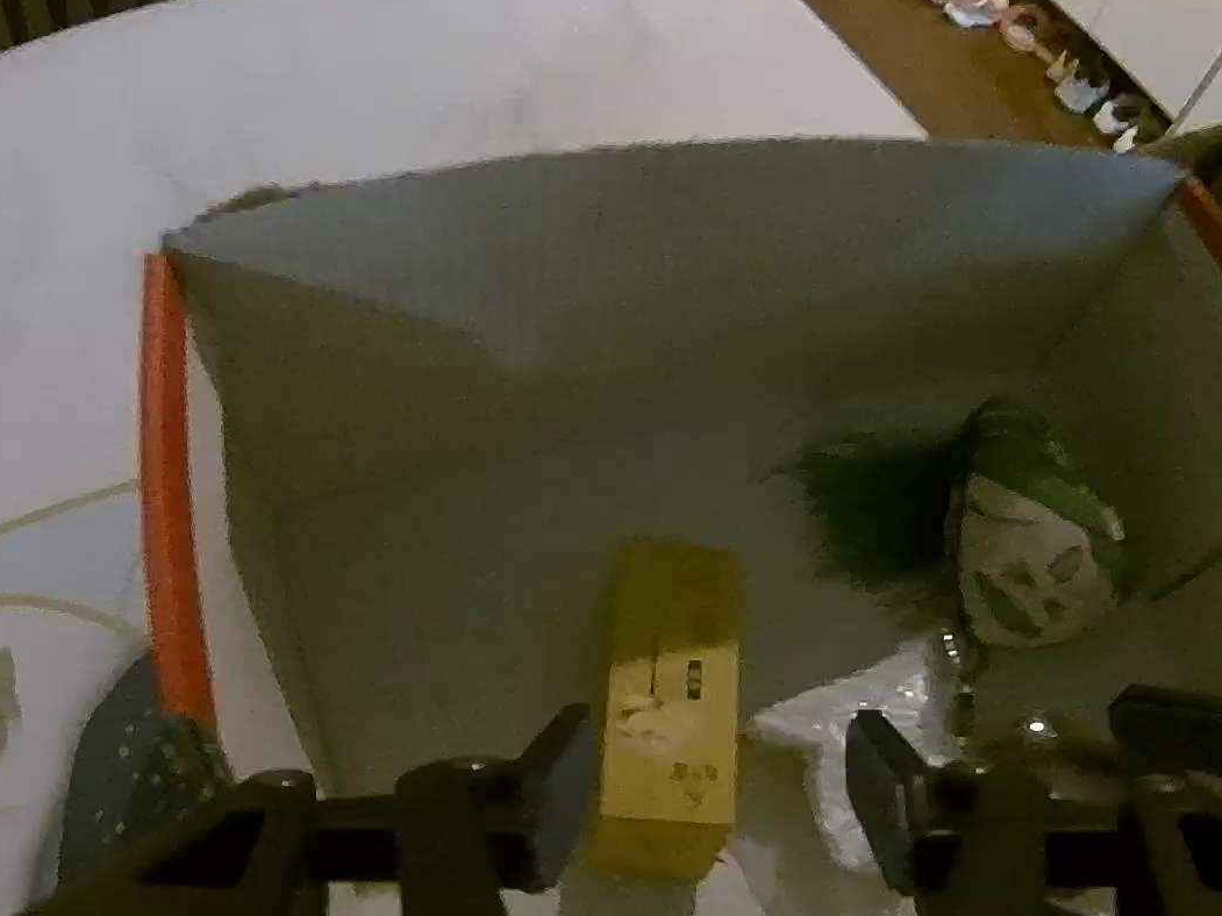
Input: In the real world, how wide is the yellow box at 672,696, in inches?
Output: Around 1.2 in.
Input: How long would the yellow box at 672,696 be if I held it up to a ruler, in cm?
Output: Around 8.3 cm.
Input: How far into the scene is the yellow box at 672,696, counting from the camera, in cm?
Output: Around 19.8 cm.
